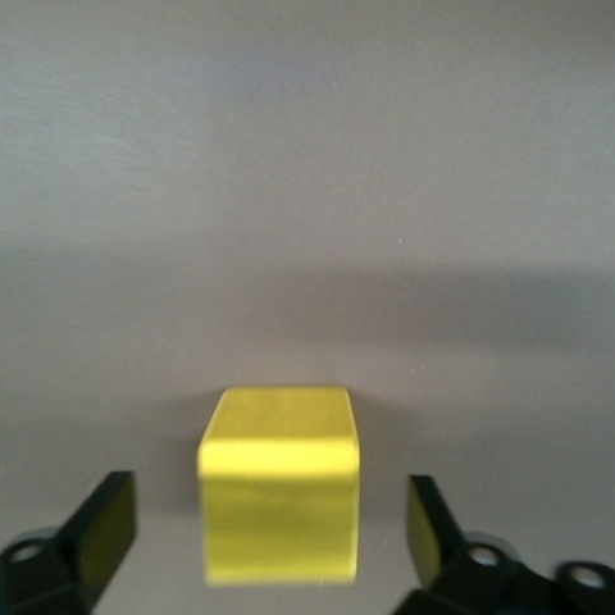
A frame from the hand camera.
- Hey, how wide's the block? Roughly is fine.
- 5 cm
